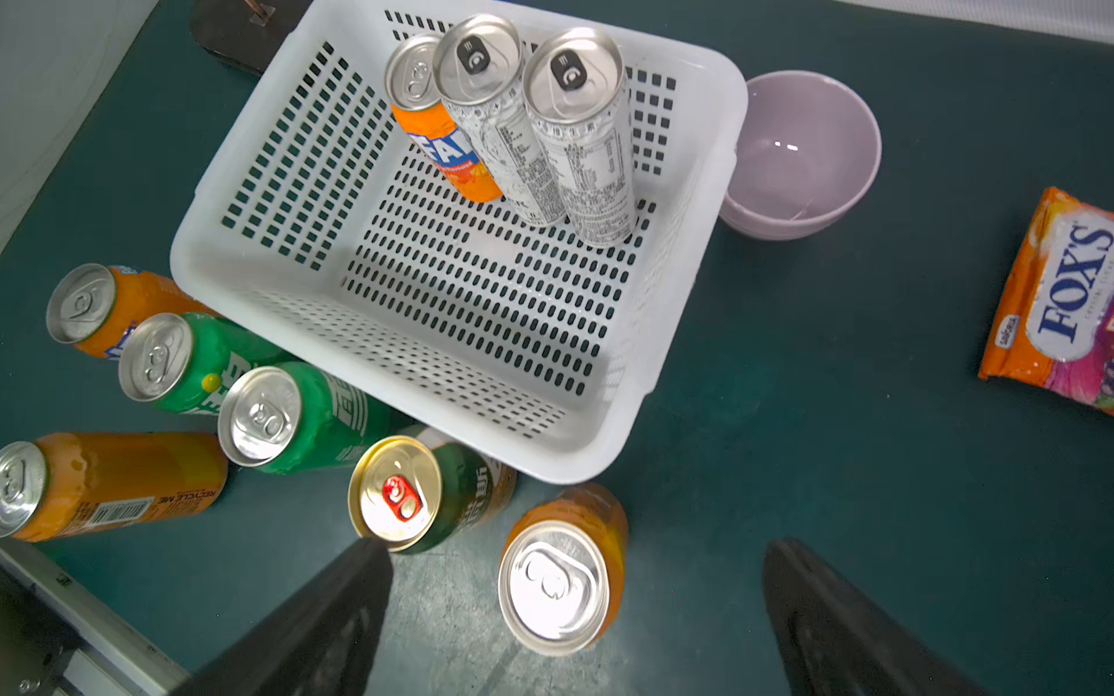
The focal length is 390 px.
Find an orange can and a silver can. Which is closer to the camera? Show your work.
Orange can: pixel (106, 298), depth ≈ 27.0 cm
Silver can: pixel (574, 76), depth ≈ 20.7 cm
Depths: 20.7 < 27.0
Closer to the camera: silver can
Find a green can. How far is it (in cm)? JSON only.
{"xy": [187, 354], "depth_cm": 25.3}
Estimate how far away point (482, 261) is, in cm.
36.5
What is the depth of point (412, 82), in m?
0.266
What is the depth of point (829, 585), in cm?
7.6
